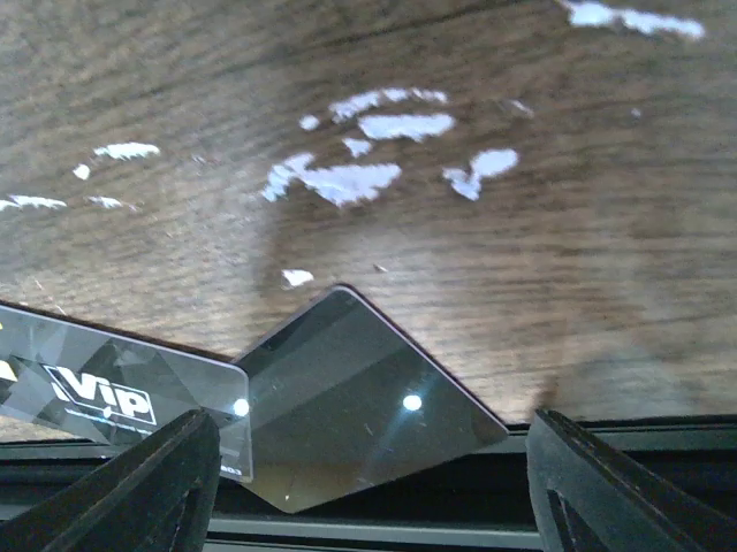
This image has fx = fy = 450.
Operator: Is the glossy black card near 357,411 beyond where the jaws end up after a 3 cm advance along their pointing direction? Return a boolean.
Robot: False
